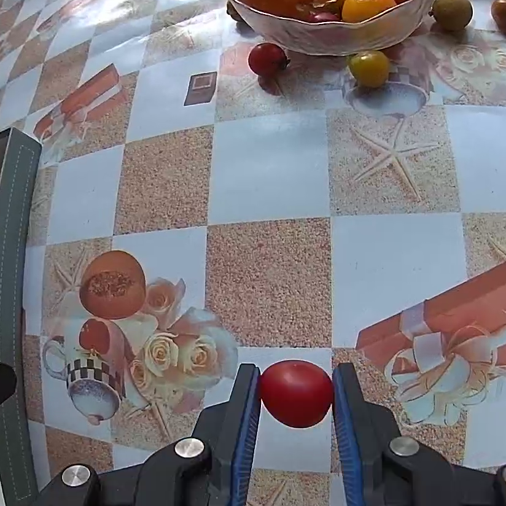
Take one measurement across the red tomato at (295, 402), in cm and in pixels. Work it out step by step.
Actual size ≈ 2.1 cm
Opposite edges: (295, 360), (295, 427)
Size in pixels = 427 - 360 = 67 px
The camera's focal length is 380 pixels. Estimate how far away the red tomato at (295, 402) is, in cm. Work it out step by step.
Distance = focal length * actual size / size in pixels = 380 * 2.1 / 67 = 11.9 cm
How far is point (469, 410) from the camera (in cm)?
15.7
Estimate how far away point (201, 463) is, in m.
0.071
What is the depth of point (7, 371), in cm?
14.1
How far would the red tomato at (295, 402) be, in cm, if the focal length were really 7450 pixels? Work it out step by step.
Distance = focal length * actual size / size in pixels = 7450 * 2.1 / 67 = 233.5 cm
